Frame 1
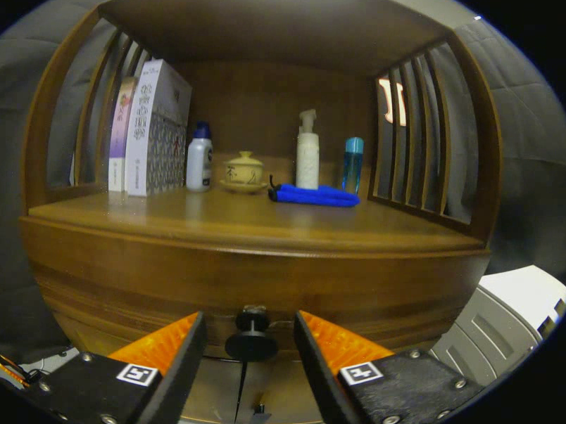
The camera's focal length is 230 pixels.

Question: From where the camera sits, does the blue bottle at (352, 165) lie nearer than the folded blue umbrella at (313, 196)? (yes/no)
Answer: no

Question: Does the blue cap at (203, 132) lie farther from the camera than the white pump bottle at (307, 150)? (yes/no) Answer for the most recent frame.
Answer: no

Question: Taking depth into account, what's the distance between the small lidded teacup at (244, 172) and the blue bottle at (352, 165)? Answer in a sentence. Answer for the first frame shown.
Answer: The small lidded teacup at (244, 172) and the blue bottle at (352, 165) sit about 206mm from each other.

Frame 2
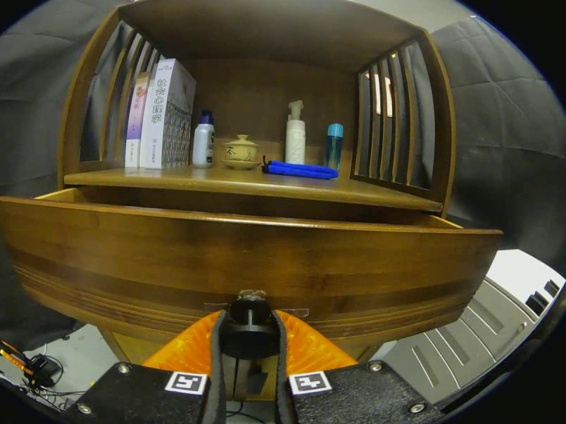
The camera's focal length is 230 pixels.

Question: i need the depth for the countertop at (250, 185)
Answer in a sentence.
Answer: From the look of it, the countertop at (250, 185) is 251mm from the camera.

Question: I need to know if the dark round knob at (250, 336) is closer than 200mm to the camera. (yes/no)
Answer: yes

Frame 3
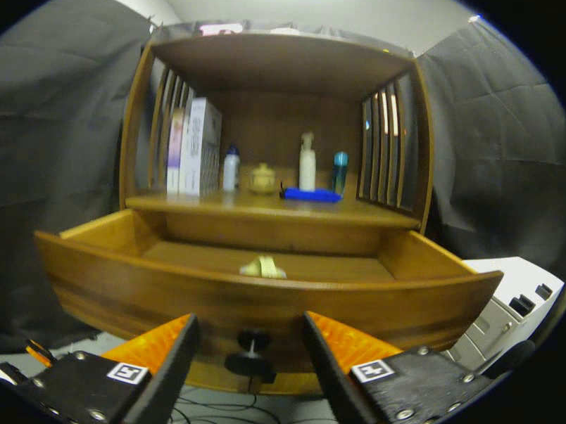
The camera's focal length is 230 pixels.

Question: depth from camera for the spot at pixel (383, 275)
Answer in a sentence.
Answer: The distance from the camera to the spot at pixel (383, 275) is 396mm.

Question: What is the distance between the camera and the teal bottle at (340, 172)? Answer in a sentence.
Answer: The teal bottle at (340, 172) appears at a camera distance of 601mm.

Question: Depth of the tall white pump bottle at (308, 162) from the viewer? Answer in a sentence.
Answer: The distance between the camera and the tall white pump bottle at (308, 162) comes out to 606mm.

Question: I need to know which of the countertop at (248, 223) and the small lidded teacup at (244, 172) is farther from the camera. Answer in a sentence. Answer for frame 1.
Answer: Of the countertop at (248, 223) and the small lidded teacup at (244, 172), the one with the larger depth is the small lidded teacup.

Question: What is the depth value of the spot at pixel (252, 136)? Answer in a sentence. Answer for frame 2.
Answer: The camera is separated from the spot at pixel (252, 136) by 558mm.

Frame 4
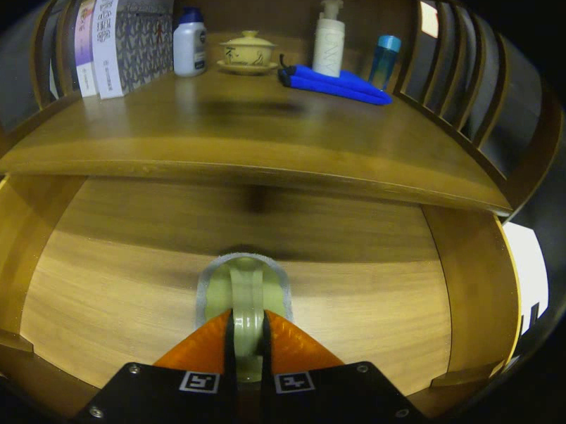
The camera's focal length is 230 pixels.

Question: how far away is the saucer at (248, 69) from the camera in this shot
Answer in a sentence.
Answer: The depth of the saucer at (248, 69) is 251mm.

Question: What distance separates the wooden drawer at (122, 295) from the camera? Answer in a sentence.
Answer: In camera coordinates, the wooden drawer at (122, 295) has a depth of 158mm.

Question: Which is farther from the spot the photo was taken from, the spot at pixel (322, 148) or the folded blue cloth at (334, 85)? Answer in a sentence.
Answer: Given the spot at pixel (322, 148) and the folded blue cloth at (334, 85), the farther one from the lens is the folded blue cloth at (334, 85).

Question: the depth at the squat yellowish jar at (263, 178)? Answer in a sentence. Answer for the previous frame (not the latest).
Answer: The distance between the lens and the squat yellowish jar at (263, 178) is 570mm.

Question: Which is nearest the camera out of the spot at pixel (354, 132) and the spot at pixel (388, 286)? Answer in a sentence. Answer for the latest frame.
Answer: Between the spot at pixel (354, 132) and the spot at pixel (388, 286), the one more in the foreground is the spot at pixel (354, 132).

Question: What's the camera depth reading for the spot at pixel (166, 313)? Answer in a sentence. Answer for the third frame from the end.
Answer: From the look of it, the spot at pixel (166, 313) is 160mm from the camera.

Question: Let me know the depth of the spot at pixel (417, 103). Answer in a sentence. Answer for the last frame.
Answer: Looking through the camera, the spot at pixel (417, 103) is about 316mm away.

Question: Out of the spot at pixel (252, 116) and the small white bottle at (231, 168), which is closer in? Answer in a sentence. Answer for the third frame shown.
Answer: The spot at pixel (252, 116) and the small white bottle at (231, 168) differ in depth, and the closer of them is the small white bottle at (231, 168).

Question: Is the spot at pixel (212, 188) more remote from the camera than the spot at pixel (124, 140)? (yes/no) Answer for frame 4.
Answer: yes

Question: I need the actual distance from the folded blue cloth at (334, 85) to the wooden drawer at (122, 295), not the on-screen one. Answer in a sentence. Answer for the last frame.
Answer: The Euclidean distance from the folded blue cloth at (334, 85) to the wooden drawer at (122, 295) measures 350mm.

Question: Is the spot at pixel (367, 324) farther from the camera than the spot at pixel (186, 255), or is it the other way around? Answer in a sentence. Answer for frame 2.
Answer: Seen from the camera, of the spot at pixel (367, 324) and the spot at pixel (186, 255) the further one is the spot at pixel (367, 324).

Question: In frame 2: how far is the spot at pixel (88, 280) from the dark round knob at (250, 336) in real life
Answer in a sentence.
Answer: The distance separating the dark round knob at (250, 336) and the spot at pixel (88, 280) is roughly 154mm.

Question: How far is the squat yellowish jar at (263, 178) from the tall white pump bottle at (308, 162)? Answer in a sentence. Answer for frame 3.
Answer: Taking depth into account, the squat yellowish jar at (263, 178) and the tall white pump bottle at (308, 162) are 136mm apart.

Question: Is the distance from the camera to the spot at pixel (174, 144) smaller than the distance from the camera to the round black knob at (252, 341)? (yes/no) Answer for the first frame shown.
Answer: no

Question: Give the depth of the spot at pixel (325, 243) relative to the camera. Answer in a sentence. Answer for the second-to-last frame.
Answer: From the look of it, the spot at pixel (325, 243) is 487mm from the camera.

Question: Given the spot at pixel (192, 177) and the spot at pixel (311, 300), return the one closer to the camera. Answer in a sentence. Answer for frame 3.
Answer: For the spot at pixel (192, 177) versus the spot at pixel (311, 300), closer to the camera is the spot at pixel (311, 300).

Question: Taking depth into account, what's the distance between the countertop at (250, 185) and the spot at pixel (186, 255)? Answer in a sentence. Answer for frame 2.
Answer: The actual distance between the countertop at (250, 185) and the spot at pixel (186, 255) is close to 125mm.

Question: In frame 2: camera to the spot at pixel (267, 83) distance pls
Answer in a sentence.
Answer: Relative to the camera, the spot at pixel (267, 83) sits at a depth of 526mm.

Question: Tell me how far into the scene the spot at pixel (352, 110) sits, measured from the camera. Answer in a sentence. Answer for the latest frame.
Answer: The distance from the camera to the spot at pixel (352, 110) is 217mm.

